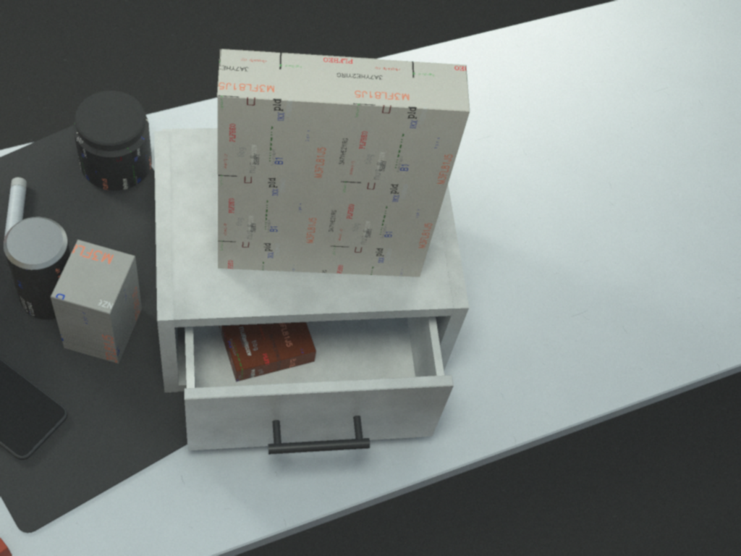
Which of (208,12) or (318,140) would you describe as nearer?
(318,140)

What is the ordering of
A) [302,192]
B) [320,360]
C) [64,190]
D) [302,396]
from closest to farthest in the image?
[302,192] < [302,396] < [320,360] < [64,190]

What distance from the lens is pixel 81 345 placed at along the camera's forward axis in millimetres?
1260

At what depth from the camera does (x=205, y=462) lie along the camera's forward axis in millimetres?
1233

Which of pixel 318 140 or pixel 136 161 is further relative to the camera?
pixel 136 161

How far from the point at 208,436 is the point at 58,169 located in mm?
425

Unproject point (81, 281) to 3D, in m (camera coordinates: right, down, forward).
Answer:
(-0.304, 0.004, 1.188)

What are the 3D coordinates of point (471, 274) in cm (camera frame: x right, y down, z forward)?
(12.4, -0.5, 139.3)

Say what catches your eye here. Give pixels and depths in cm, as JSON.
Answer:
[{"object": "box", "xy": [333, 161], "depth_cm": 99.7}]

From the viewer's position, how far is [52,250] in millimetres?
1200

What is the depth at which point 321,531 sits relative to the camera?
1952 millimetres

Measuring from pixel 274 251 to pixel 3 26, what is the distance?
155.7cm

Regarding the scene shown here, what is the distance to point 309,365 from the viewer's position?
1282 mm

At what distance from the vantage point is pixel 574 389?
1.329 meters

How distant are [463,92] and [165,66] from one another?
5.213 feet

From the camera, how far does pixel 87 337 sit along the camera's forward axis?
1.237 metres

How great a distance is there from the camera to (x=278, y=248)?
3.684 feet

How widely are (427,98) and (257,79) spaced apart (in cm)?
14.1
